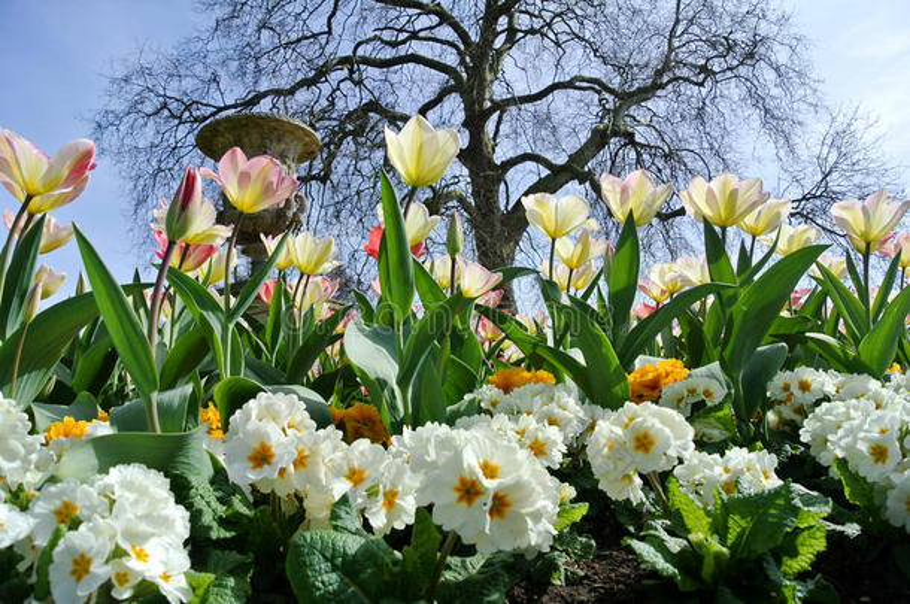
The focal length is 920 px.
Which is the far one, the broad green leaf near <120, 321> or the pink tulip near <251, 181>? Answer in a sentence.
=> It's the pink tulip.
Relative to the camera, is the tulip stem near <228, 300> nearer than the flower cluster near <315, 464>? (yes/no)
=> no
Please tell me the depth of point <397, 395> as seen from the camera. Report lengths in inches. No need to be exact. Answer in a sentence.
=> It's roughly 39 inches from the lens.
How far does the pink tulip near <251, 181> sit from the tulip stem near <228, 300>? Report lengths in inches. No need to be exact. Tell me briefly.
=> Around 5 inches.
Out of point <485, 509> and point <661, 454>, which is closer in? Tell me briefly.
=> Going with point <485, 509>.
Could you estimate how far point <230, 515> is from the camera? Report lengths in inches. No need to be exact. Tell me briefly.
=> Depth: 30 inches.
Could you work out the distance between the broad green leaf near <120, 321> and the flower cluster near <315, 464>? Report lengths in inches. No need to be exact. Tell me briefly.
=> Somewhere around 9 inches.
